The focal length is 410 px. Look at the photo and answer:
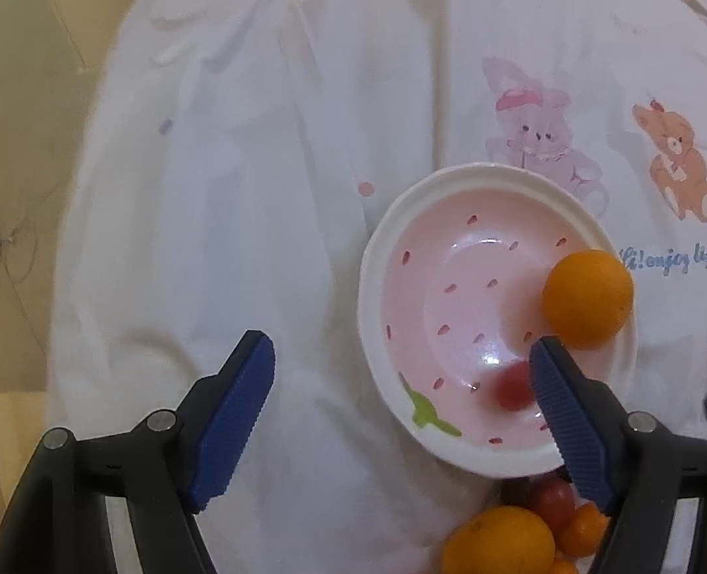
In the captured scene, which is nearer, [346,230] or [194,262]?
[194,262]

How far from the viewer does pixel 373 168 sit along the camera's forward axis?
0.259 metres

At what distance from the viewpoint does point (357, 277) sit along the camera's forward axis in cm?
23.8

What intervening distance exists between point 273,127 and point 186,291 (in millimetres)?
123

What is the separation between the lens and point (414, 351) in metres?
0.234

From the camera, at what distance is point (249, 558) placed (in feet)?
0.574

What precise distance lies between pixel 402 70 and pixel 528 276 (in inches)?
7.23

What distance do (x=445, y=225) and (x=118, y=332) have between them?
210 mm

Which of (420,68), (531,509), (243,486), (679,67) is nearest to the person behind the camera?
(243,486)

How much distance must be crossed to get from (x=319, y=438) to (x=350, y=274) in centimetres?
9.6

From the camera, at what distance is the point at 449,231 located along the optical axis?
25.6 cm

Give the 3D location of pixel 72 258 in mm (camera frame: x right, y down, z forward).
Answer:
(-187, -12, 222)

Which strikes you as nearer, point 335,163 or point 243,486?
point 243,486

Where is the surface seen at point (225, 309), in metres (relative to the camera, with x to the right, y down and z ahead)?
(-0.069, 0.013, 0.211)

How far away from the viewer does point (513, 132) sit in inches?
11.39

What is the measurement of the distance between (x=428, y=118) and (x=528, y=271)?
132mm

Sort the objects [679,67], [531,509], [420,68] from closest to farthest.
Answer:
[531,509], [420,68], [679,67]

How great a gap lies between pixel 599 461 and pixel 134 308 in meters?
0.218

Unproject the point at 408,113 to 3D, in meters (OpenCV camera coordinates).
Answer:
(0.039, -0.125, 0.272)

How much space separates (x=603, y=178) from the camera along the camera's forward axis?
0.285 m

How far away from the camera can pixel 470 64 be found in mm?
299

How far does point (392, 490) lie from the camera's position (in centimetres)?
20.6
